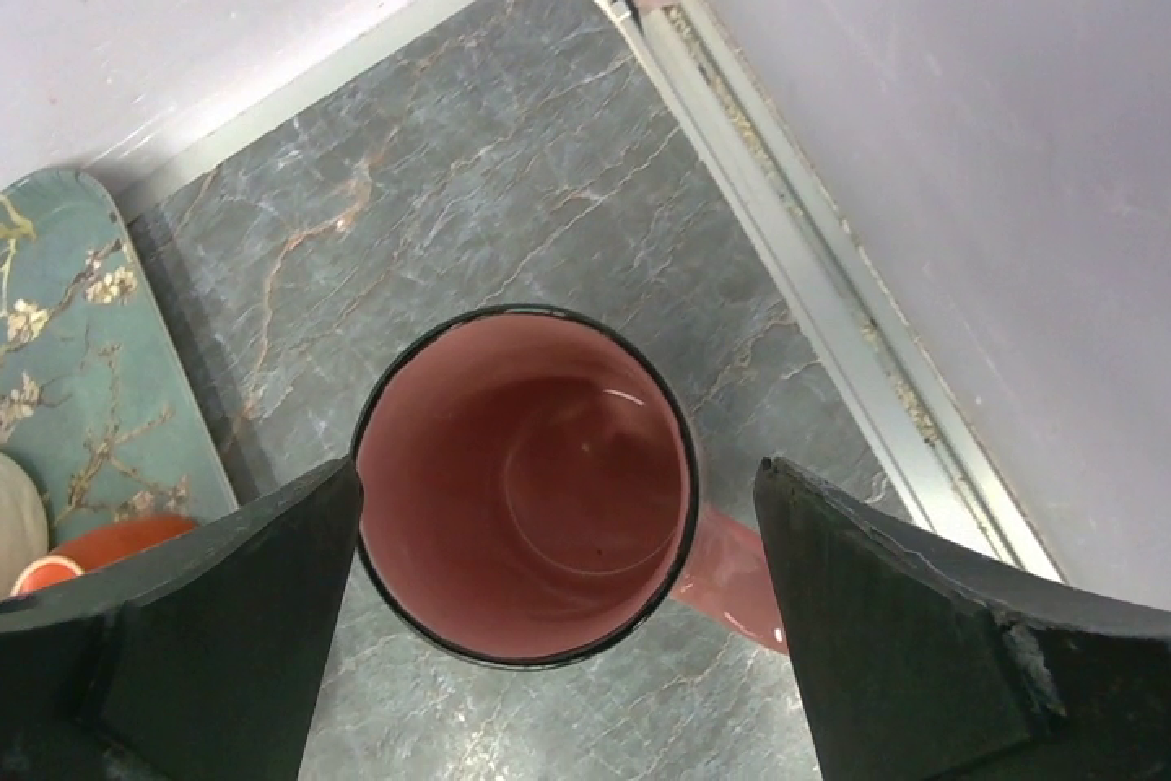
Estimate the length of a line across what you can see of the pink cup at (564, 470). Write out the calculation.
Physical span ≈ 8.2 cm
Edges: (554, 309), (576, 659)
Apparent span = √((576 - 554)² + (659 - 309)²) = 351 px
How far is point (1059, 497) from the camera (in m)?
0.239
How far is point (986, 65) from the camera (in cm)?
16.5
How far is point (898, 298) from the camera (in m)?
0.276
